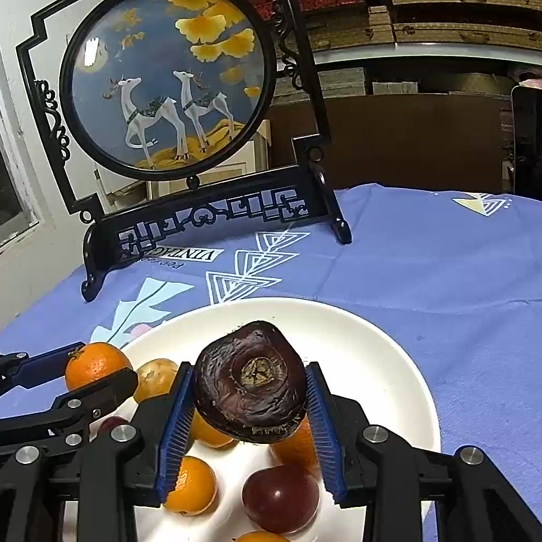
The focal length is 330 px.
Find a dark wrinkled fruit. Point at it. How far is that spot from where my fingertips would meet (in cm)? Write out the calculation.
Where the fingertips would meet: pixel (253, 378), depth ≈ 12.9 cm
Dark wrinkled fruit: pixel (250, 376), depth ≈ 10.8 cm
Forward = object depth - fingertip depth = 10.8 - 12.9 = -2.1 cm
Right of the fingertips ≈ -0.1 cm
Down from the fingertips ≈ -0.7 cm
Distance = √(forward² + right² + down²) = √((-2.1)² + (-0.1)² + (-0.7)²) = 2.2 cm
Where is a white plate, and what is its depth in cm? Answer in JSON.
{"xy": [363, 366], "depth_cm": 22.4}
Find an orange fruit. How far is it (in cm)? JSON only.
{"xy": [193, 493], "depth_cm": 15.4}
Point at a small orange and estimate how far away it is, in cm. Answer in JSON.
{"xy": [94, 361], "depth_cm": 17.3}
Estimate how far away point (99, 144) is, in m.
0.41
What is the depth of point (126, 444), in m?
0.07
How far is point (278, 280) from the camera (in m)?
0.38
